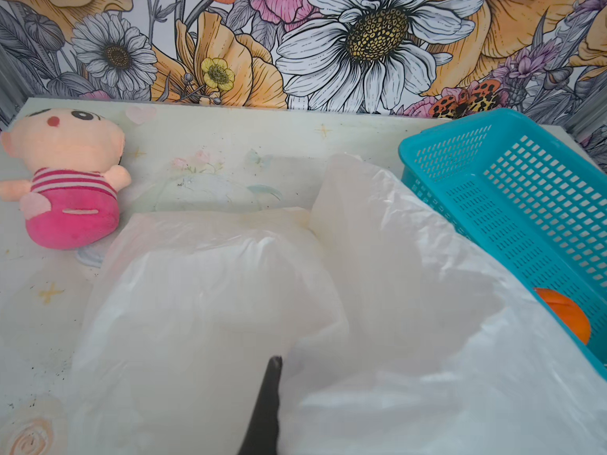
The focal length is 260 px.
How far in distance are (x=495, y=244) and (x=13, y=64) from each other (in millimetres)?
840

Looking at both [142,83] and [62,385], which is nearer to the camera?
[62,385]

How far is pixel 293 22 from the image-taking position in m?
0.43

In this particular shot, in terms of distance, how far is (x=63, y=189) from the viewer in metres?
0.27

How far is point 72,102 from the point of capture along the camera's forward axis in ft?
1.40

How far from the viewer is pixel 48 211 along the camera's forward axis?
10.27 inches

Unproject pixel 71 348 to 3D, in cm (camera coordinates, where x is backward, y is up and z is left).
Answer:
(-25.9, -11.7, 24.0)

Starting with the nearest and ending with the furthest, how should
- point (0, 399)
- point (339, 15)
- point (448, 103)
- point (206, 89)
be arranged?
point (0, 399) < point (339, 15) < point (206, 89) < point (448, 103)

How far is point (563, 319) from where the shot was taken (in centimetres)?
31.2

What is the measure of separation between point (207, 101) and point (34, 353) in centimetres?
45.0

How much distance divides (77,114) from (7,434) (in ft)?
1.05

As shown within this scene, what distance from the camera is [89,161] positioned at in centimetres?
30.4

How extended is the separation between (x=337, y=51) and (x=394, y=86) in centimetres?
14.6

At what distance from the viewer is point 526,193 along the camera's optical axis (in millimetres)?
467

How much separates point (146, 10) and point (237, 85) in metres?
0.17

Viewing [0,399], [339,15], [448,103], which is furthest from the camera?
[448,103]

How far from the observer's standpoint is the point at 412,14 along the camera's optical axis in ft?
1.47

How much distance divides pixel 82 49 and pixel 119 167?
0.26m

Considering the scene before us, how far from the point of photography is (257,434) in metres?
0.06

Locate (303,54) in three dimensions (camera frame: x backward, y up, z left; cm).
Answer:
(-47.3, 29.1, 0.1)

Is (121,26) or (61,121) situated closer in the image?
(61,121)

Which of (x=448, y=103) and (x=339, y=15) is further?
(x=448, y=103)

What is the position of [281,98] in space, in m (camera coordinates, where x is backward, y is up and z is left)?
(-0.533, 0.246, 0.047)
